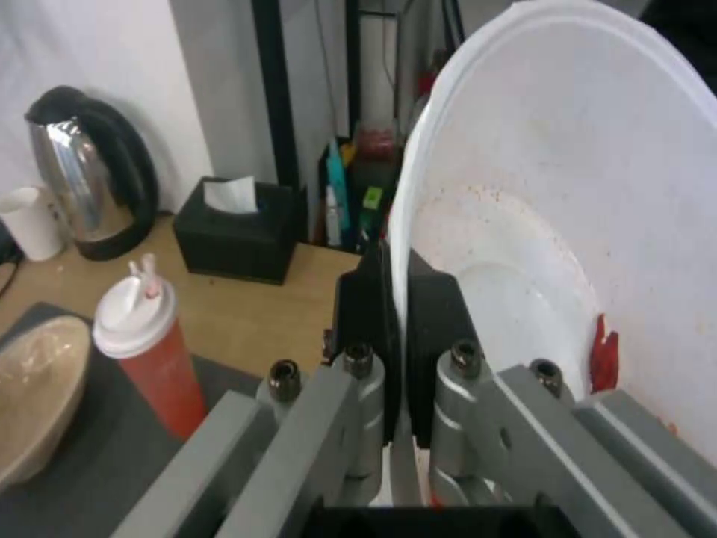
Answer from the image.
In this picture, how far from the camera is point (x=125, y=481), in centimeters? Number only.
49.3
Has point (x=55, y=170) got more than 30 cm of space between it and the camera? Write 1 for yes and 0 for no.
1
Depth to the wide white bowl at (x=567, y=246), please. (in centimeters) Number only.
20.6
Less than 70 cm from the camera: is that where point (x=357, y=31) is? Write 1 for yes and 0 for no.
0
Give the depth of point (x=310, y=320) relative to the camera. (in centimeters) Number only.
64.9
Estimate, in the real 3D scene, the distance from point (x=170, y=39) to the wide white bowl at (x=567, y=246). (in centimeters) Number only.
65.1
